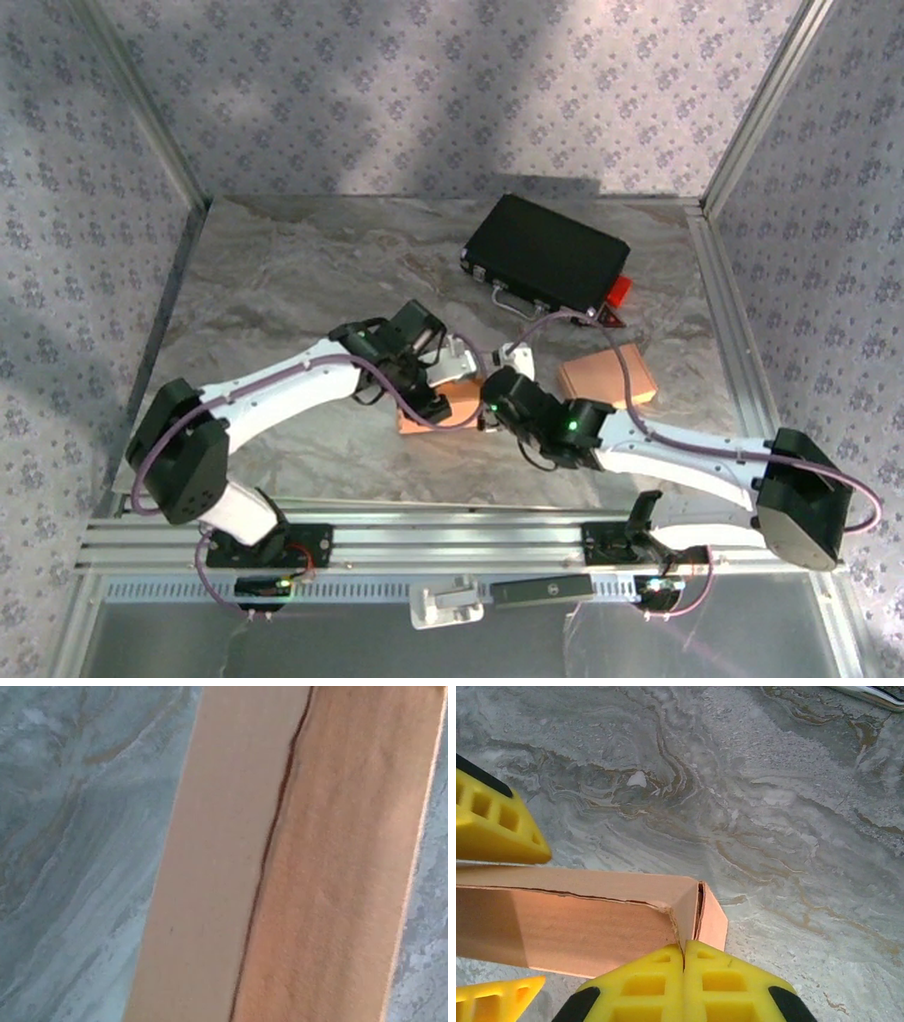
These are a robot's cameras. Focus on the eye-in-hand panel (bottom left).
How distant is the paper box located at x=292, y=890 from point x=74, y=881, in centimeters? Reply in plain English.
The direct distance between point x=74, y=881 and the paper box located at x=292, y=890 works out to 13.4cm.
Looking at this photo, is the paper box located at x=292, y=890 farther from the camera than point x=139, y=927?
No
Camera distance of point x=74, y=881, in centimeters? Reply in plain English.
The depth of point x=74, y=881 is 18.8cm.
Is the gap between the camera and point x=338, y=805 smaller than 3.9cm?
No
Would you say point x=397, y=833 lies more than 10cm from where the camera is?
No
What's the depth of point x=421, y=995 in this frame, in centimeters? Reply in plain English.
Point x=421, y=995 sits 18.3cm from the camera.
